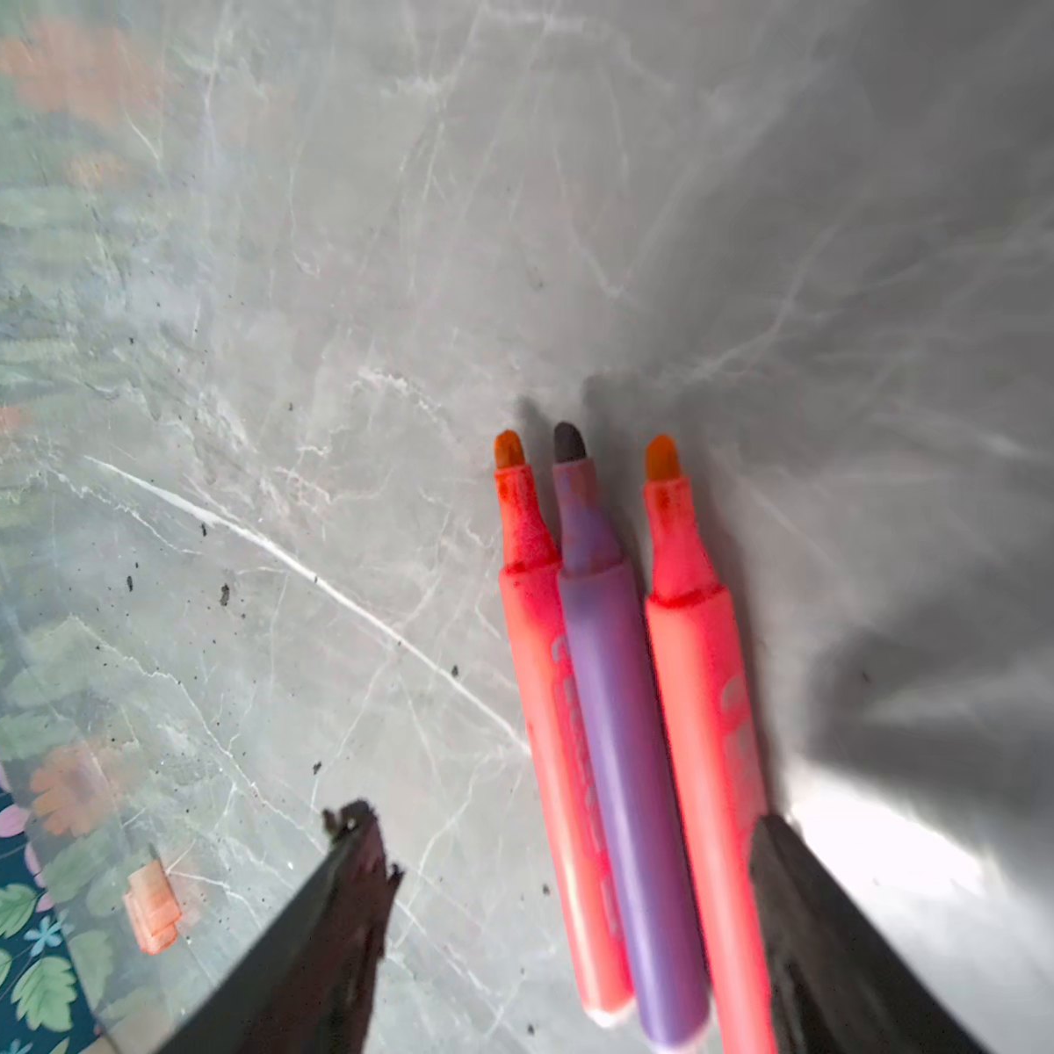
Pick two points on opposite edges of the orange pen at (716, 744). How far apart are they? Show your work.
True span ≈ 1.5 cm
Edge pixels: (670, 752), (755, 738)
Apparent span = √((755 − 670)² + (752 − 738)²) = 86 px
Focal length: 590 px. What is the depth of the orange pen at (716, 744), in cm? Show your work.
Depth = focal length × true span / apparent span = 590 × 1.5 / 86 = 10.3 cm
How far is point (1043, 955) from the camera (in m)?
0.09
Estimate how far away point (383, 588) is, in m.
0.17
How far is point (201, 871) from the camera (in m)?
0.32
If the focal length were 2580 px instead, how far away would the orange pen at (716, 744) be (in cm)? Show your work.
Depth = focal length × true span / apparent span = 2580 × 1.5 / 86 = 45.0 cm
